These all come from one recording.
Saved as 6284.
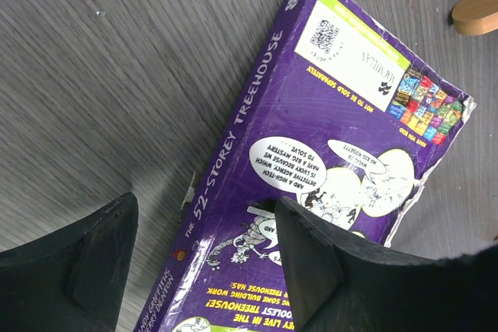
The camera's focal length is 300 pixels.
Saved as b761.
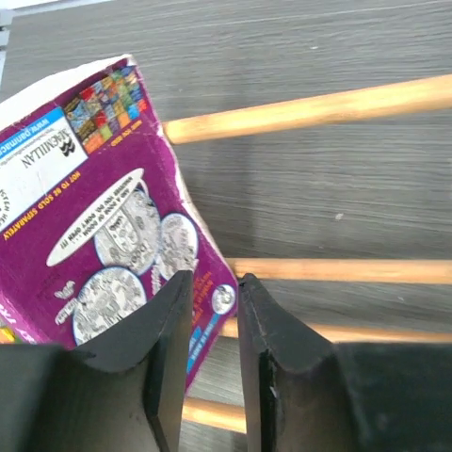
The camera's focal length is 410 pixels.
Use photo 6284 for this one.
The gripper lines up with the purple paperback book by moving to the right.
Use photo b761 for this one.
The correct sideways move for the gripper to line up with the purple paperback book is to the left.
